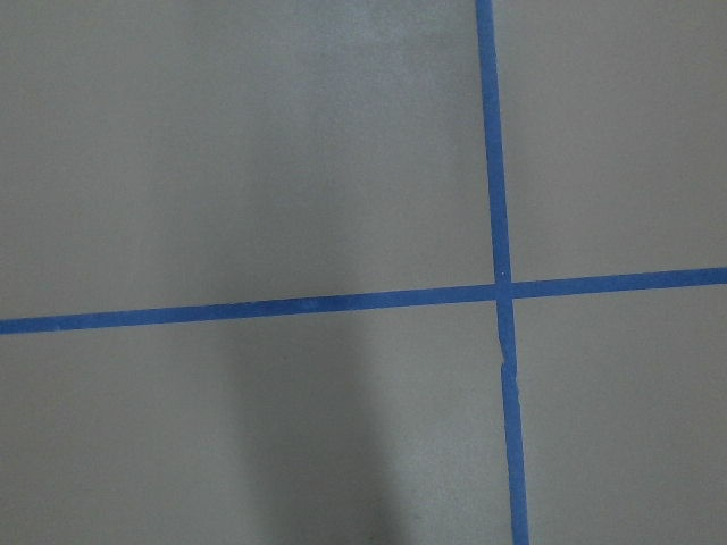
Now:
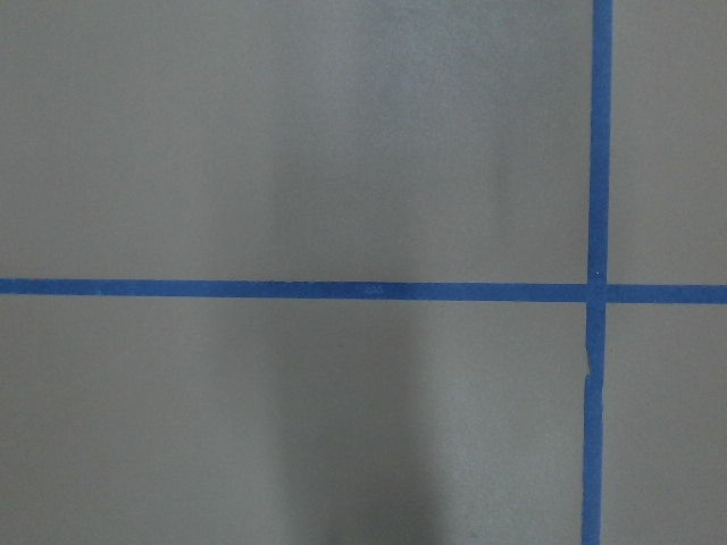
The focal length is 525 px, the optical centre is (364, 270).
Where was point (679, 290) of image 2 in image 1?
[574, 283]
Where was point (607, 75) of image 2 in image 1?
[495, 102]
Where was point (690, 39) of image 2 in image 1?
[563, 66]
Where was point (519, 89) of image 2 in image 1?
[422, 118]
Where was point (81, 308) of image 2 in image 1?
[44, 343]
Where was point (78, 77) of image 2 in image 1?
[27, 132]
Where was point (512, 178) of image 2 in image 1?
[423, 197]
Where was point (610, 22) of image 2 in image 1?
[494, 55]
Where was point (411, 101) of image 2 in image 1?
[329, 135]
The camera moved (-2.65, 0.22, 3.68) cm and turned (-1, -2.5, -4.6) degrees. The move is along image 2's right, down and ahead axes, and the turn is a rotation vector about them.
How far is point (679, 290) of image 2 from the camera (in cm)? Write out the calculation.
In image 1: (574, 283)
Lens distortion: small
Without the rotation = (574, 283) rotated by (1, 2.5, 4.6) degrees = (600, 292)
Disparity in x = 600 - 679 = -79 px
Pixels from centre = 600 - 364 = 236 px
Depth = (focal length × move right - pixels from centre × move ahead) / disparity = (525 × (-2.65) - 236 × 3.68) / (-79) = (-1391.25 - 868.48) / (-79) = -2259.73 / (-79) = 28.6 cm
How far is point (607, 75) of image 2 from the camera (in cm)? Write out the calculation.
In image 1: (495, 102)
Lens distortion: small
Without the rotation = (495, 102) rotated by (1, 2.5, 4.6) degrees = (534, 102)
Disparity in x = 534 - 607 = -73 px
Pixels from centre = 534 - 364 = 170 px
Depth = (focal length × move right - pixels from centre × move ahead) / disparity = (525 × (-2.65) - 170 × 3.68) / (-73) = (-1391.25 - 625.6) / (-73) = -2016.85 / (-73) = 27.6 cm
